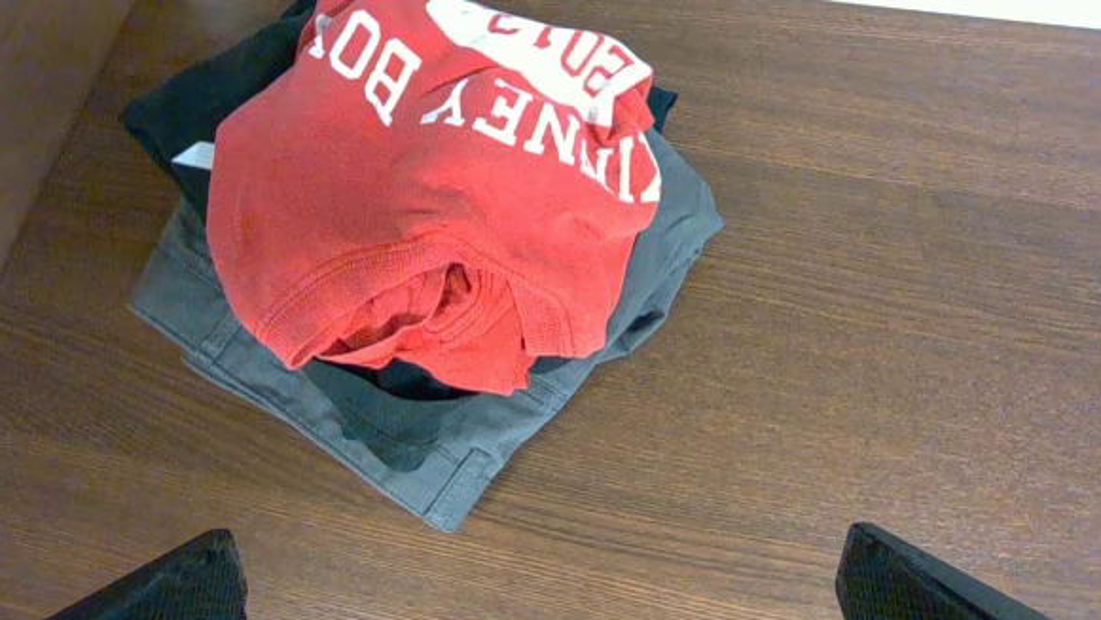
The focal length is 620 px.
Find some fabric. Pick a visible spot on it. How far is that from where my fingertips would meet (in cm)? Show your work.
Where the fingertips would meet: at (539, 560), depth ≈ 9.5 cm
Fabric: at (440, 264), depth ≈ 26.9 cm
Forward = object depth - fingertip depth = 26.9 - 9.5 = 17.4 cm
Right of the fingertips ≈ -4.5 cm
Down from the fingertips ≈ -6.8 cm
Straight-line distance = sqrt(forward^2 + right^2 + down^2) = sqrt(17.4^2 + (-4.5)^2 + (-6.8)^2) = 19.2 cm
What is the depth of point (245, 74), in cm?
33.5
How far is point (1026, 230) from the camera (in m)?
0.39
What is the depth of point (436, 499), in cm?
34.8
